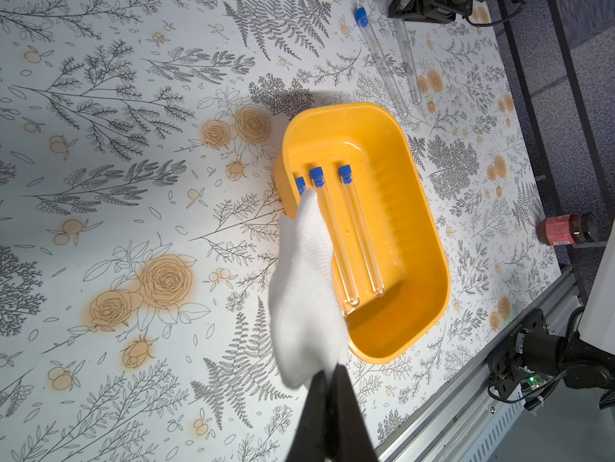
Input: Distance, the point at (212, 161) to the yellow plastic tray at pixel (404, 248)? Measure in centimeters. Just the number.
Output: 25.3
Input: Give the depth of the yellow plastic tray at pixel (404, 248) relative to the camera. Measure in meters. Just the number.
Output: 0.341
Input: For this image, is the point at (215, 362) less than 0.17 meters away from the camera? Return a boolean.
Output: false
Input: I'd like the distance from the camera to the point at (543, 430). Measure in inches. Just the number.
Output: 17.5
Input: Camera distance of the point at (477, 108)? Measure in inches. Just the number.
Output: 19.6
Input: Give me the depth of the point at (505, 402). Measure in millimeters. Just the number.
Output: 407
